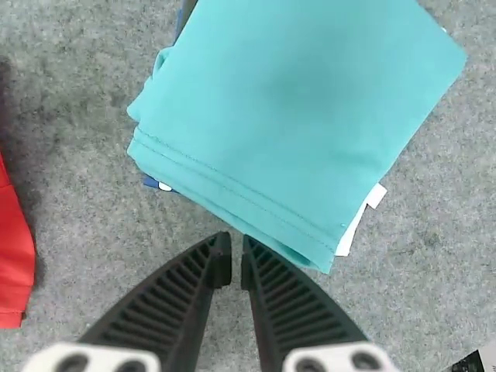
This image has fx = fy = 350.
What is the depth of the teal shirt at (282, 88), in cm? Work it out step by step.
Actual size ~ 14.0 cm
Endpoints: (186, 24), (393, 161)
Size in the image = sqrt((393 - 186)**2 + (161 - 24)**2) = 248 px
Distance = focal length * actual size / size in the image = 350 * 14.0 / 248 = 19.8 cm
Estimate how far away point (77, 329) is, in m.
0.272
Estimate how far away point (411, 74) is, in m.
0.197
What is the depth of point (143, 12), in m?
0.256
